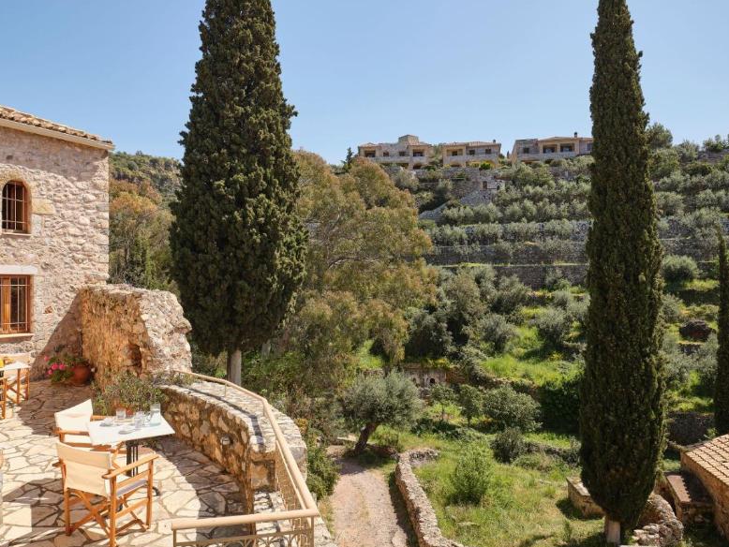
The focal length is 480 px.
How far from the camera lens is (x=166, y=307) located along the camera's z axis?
311 inches

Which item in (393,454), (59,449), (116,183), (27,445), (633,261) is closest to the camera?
(59,449)

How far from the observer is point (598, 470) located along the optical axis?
10041 mm

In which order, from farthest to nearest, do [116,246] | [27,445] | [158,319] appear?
[116,246], [158,319], [27,445]

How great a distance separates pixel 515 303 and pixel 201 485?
83.6 feet

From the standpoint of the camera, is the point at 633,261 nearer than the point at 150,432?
No

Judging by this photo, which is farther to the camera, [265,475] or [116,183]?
[116,183]

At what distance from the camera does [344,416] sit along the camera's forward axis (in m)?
16.4

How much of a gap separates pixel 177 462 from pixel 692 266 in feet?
100

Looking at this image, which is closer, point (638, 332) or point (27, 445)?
point (27, 445)

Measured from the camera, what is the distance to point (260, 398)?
19.5ft

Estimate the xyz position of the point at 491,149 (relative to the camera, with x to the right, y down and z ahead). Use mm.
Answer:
(17781, -17572, 67505)

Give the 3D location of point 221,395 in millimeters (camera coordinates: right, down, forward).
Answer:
(-1960, 1661, 6534)

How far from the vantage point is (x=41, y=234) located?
33.5 ft

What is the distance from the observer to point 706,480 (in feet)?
40.7

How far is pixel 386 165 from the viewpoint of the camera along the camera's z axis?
65358 mm

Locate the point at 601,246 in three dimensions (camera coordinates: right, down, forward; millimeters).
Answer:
(4891, -572, 10131)

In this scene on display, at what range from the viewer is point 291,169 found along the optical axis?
12040 mm

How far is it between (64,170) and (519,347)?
68.3 feet

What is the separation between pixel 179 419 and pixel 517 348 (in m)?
20.2

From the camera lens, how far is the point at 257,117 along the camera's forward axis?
11.4 m

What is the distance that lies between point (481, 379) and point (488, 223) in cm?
2215

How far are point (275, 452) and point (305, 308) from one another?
29.5ft
